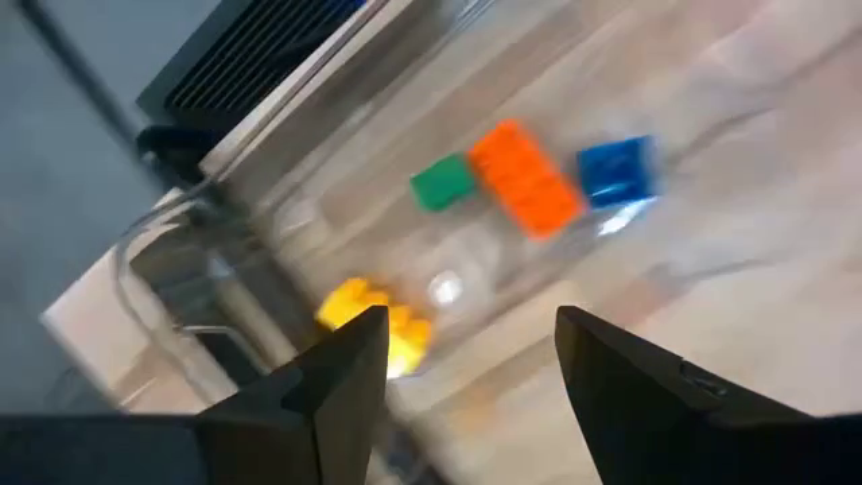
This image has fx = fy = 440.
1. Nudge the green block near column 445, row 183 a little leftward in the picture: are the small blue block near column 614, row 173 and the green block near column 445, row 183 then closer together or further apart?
further apart
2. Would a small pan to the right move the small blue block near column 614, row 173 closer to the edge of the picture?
no
